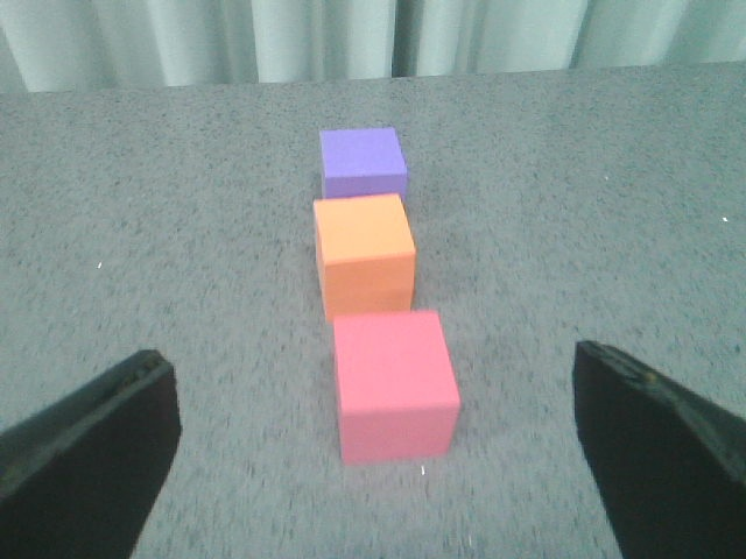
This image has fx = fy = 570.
how wide the pinkish-red cube located at x=398, y=390 is in centimeters? Roughly is fine. Answer: Approx. 6cm
Need depth of the purple cube located at x=364, y=163 from the camera. Report lengths in centimeters. Roughly is fine. Answer: Approx. 43cm
How distant is the pinkish-red cube located at x=398, y=390 from the orange cube located at x=366, y=253 in centimeters? Roughly is fine. Answer: Approx. 10cm
Work out how far the pinkish-red cube located at x=398, y=390 is from the camera's viewpoint. Report lengths in centimeters. Roughly is fine. Answer: Approx. 29cm
